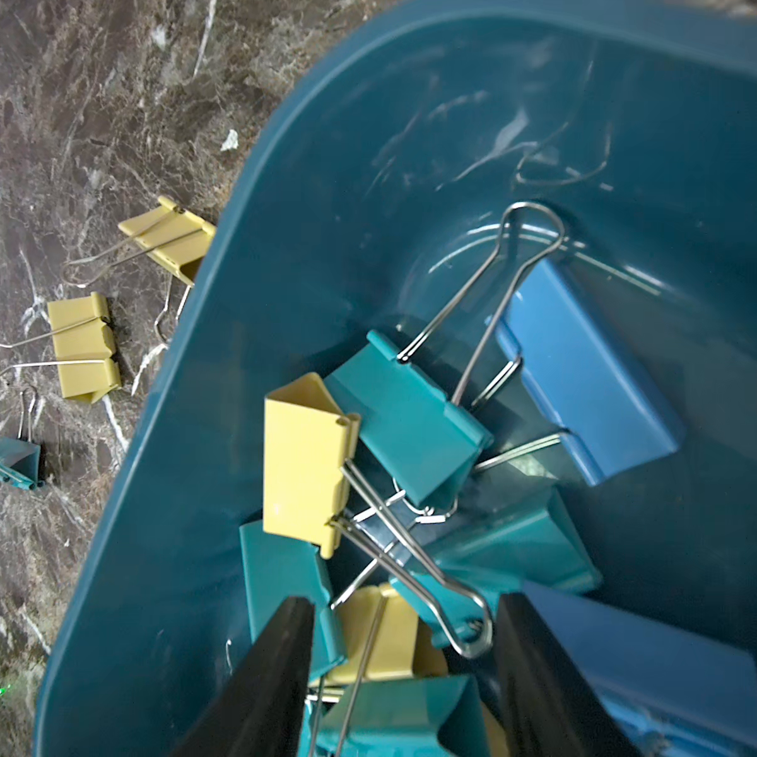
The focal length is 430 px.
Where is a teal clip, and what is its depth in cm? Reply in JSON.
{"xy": [421, 716], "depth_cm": 10.5}
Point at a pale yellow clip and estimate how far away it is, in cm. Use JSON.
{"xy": [88, 342], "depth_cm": 22.5}
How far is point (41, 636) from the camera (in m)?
0.268
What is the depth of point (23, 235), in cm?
28.8
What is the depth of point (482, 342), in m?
0.125
